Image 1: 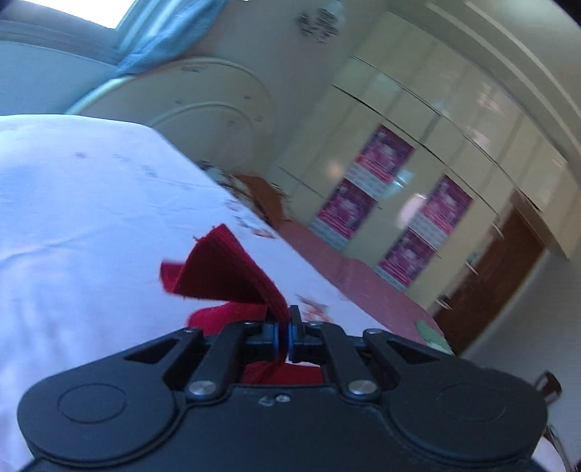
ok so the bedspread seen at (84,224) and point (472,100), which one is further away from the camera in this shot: Of the bedspread seen at (84,224) and point (472,100), the one sitting further away is point (472,100).
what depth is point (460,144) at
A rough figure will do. The camera sees point (460,144) at a depth of 1.96 meters.
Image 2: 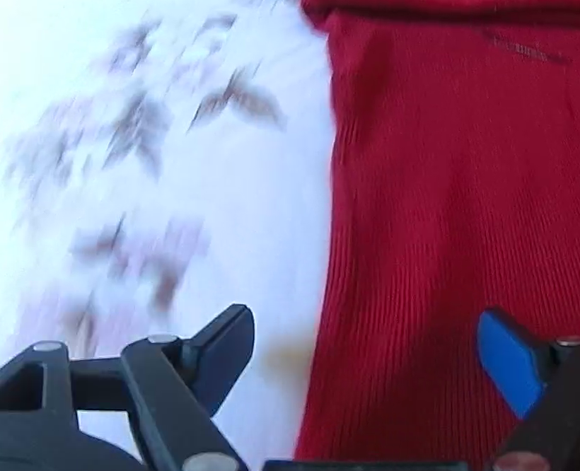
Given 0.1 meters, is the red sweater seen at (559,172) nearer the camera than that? no
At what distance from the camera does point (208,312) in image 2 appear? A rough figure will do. Looking through the camera, point (208,312) in image 2 is about 0.18 meters away.
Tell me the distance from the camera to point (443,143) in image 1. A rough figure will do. As far as I can tell, point (443,143) in image 1 is 2.01 meters from the camera.
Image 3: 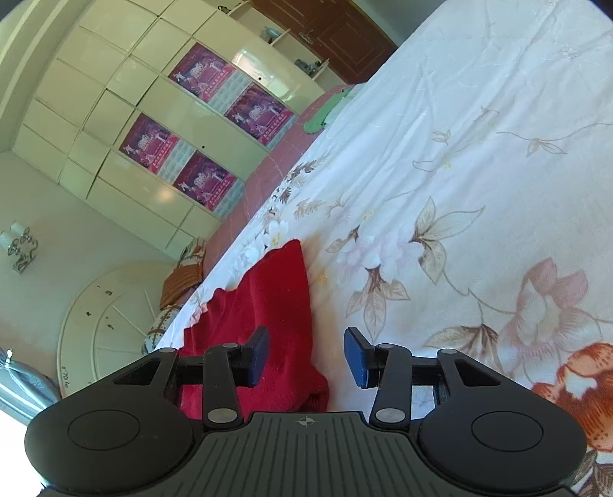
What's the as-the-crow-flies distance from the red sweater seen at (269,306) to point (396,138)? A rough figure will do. Point (396,138) lies at a distance from the red sweater seen at (269,306) of about 0.20 meters.
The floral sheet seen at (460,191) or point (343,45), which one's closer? Looking at point (343,45) and the floral sheet seen at (460,191), the camera sits closer to the floral sheet seen at (460,191).
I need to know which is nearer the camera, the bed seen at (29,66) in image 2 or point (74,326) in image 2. Looking at the bed seen at (29,66) in image 2 and point (74,326) in image 2, the camera sits closer to point (74,326) in image 2.
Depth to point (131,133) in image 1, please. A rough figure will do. Point (131,133) in image 1 lies at roughly 0.45 meters from the camera.
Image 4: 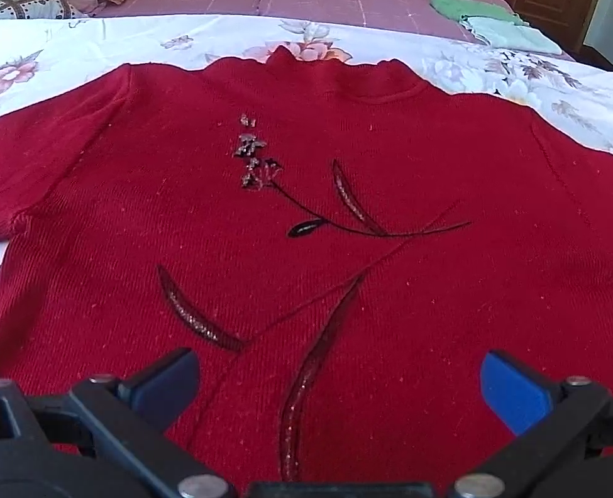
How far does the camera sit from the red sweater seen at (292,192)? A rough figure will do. The distance from the camera to the red sweater seen at (292,192) is 0.27 meters.
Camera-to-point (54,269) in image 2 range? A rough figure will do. Point (54,269) in image 2 sits 0.20 meters from the camera.
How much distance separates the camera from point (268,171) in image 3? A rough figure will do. As far as I can tell, point (268,171) in image 3 is 1.57 meters from the camera.
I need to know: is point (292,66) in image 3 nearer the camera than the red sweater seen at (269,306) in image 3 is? no
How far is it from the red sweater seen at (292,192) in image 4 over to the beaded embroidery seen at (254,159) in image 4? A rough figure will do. A string stretched from the red sweater seen at (292,192) in image 4 to the beaded embroidery seen at (254,159) in image 4 would measure 0.04 meters.
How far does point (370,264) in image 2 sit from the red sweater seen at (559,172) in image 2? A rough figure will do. The estimated distance from point (370,264) in image 2 to the red sweater seen at (559,172) in image 2 is 0.09 meters.
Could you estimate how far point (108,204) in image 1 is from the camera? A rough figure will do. The z-distance from the camera to point (108,204) in image 1 is 0.28 meters.
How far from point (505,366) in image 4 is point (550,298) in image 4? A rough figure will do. The estimated distance from point (505,366) in image 4 to point (550,298) in image 4 is 0.13 meters.
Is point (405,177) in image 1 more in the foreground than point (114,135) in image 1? no
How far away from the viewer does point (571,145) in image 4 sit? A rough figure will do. The camera is separated from point (571,145) in image 4 by 0.34 meters.
